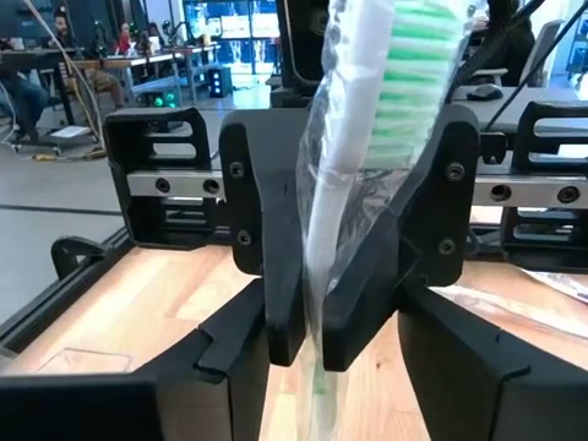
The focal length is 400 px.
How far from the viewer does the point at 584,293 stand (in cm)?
41.6

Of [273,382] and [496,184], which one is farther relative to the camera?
[273,382]

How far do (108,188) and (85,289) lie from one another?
9.751 ft

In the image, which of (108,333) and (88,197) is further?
(88,197)

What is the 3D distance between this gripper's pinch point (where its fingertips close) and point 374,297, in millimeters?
28

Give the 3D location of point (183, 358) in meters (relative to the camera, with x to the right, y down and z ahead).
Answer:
(-0.018, 0.022, 0.064)

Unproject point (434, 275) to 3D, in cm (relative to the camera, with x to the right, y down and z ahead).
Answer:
(4.6, 1.8, 12.9)

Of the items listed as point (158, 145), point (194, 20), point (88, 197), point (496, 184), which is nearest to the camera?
point (496, 184)

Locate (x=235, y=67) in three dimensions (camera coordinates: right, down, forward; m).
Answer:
(-0.693, -1.821, 4.755)

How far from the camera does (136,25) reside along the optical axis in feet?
13.981

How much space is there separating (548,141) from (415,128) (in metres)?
0.076

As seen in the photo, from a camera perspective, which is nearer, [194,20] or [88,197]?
[88,197]

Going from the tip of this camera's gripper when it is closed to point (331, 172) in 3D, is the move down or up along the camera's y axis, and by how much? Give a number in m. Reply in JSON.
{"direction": "up", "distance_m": 0.029}

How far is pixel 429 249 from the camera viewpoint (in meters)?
0.125

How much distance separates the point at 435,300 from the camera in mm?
90

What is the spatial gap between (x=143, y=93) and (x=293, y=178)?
4.807 metres

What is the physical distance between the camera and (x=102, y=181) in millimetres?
3289

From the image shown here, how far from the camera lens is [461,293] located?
0.428 metres

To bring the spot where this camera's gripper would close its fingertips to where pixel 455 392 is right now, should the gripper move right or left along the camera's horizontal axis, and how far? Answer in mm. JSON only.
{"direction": "right", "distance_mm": 19}

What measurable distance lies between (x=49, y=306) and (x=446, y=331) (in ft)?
1.455

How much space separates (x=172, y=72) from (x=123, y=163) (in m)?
5.039

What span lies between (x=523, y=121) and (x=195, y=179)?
0.114m

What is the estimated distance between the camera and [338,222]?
75mm

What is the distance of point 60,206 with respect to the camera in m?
2.839

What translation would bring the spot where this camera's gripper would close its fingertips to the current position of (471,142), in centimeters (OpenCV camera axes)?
(3.8, -4.2, 0.0)

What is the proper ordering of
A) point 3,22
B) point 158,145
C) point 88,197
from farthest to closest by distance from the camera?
point 3,22, point 88,197, point 158,145

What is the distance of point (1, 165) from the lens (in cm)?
370.1
